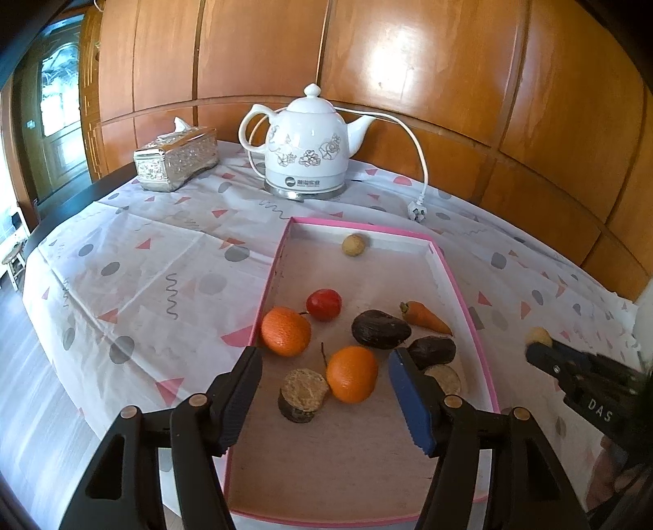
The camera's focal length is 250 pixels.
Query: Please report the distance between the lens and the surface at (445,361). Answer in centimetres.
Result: 17.3 cm
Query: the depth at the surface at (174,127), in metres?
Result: 0.564 m
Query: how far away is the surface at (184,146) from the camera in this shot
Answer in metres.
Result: 0.384 m
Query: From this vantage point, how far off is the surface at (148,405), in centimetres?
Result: 14.2 cm
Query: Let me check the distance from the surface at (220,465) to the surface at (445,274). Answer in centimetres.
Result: 28.1 cm
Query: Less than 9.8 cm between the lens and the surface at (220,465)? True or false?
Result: False
